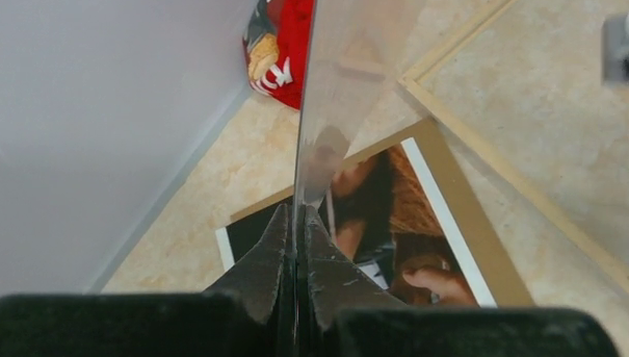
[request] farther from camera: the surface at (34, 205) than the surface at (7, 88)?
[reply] yes
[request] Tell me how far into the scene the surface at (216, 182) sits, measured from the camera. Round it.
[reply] roughly 26 inches
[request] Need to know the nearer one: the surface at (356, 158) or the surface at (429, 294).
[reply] the surface at (429, 294)
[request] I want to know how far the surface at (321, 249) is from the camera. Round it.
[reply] roughly 4 inches
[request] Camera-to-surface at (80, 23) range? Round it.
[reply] roughly 19 inches
